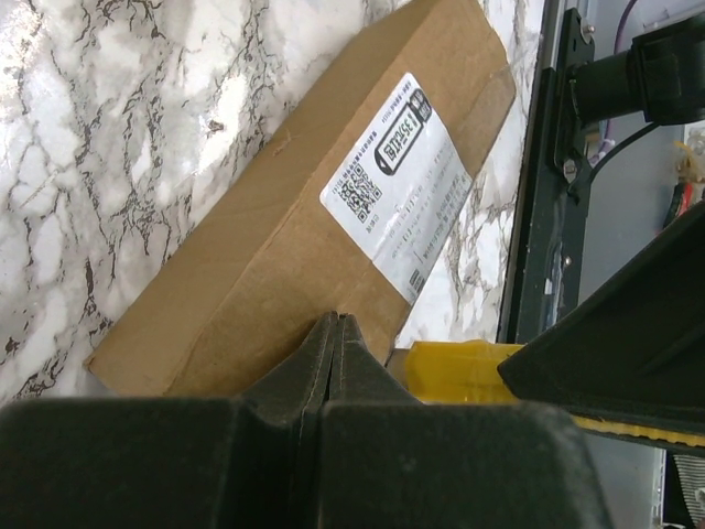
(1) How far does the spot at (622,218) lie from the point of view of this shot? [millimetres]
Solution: 603 mm
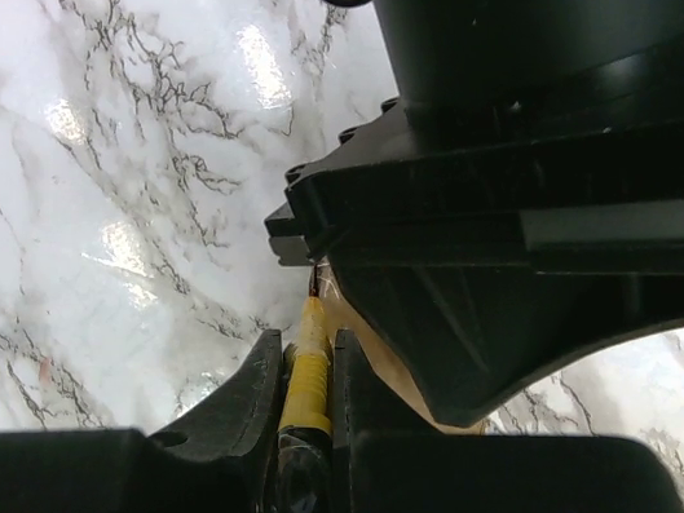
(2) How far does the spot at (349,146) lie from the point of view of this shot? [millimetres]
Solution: 99 mm
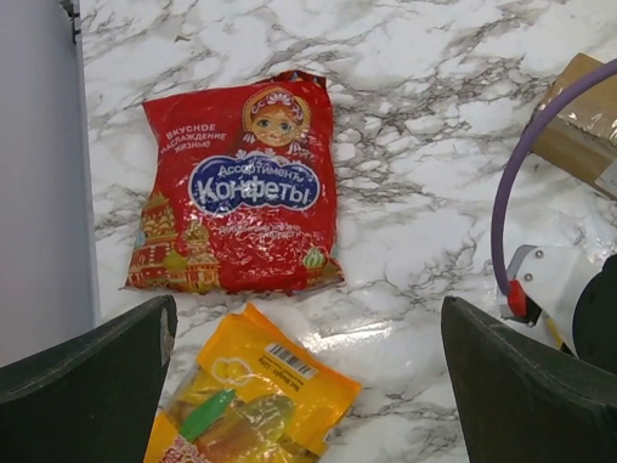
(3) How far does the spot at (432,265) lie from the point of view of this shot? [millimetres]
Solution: 467 mm
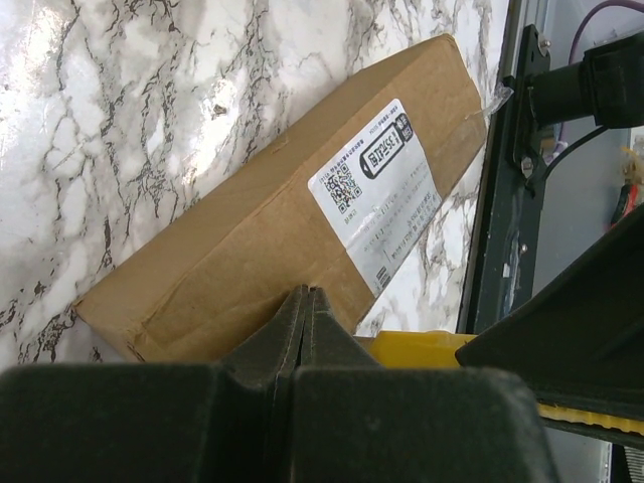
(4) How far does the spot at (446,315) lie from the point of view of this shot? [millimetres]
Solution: 355 mm
